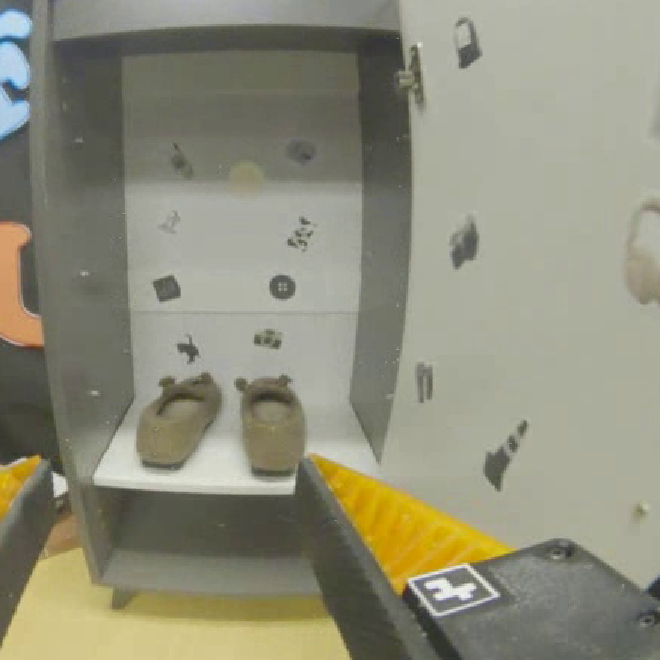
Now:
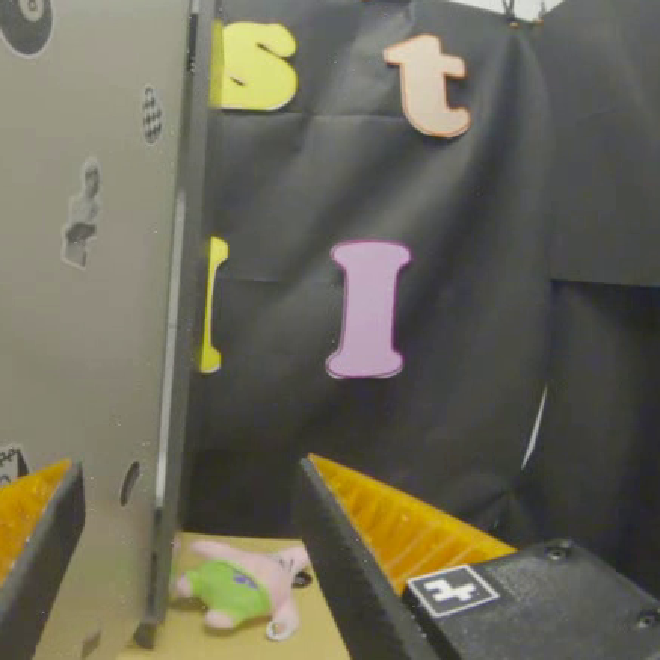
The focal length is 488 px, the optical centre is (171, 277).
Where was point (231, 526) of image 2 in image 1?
hidden
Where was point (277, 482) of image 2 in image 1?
hidden
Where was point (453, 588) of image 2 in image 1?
on the gripper
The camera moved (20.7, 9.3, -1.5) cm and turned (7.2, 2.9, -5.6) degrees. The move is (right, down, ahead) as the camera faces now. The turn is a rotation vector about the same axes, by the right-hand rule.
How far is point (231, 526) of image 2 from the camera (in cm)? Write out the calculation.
Match in image 1: hidden, so can't triangulate
Estimated depth ~ 89.7 cm
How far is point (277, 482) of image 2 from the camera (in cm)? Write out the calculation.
Match in image 1: hidden, so can't triangulate
Estimated depth ~ 88.0 cm
